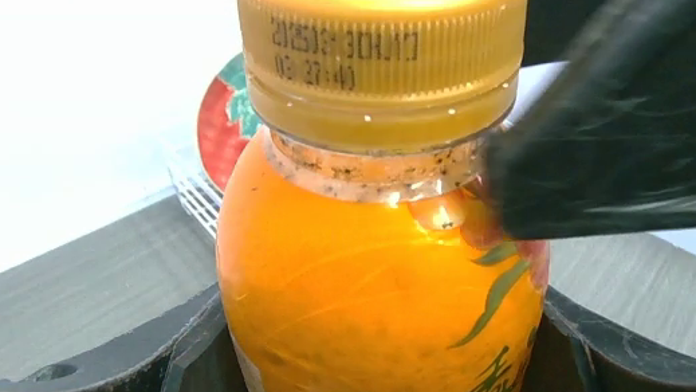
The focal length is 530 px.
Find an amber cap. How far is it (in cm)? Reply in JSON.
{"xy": [382, 27], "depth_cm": 5.8}
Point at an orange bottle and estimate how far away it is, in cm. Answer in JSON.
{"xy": [385, 312], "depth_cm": 7.6}
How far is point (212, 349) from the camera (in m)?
0.097
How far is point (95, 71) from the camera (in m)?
0.588
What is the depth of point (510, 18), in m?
0.064
